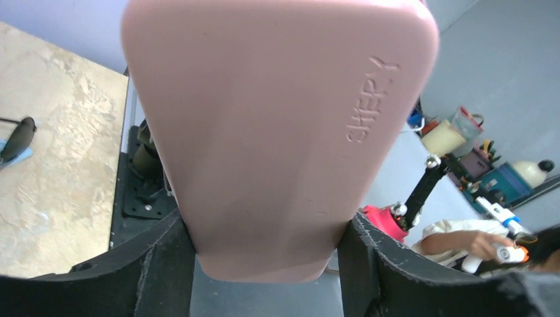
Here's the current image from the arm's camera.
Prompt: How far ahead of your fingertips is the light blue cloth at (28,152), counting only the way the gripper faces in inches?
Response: 7.7 inches

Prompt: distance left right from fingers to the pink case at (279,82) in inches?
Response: 0.3 inches right

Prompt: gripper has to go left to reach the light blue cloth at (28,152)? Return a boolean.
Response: True

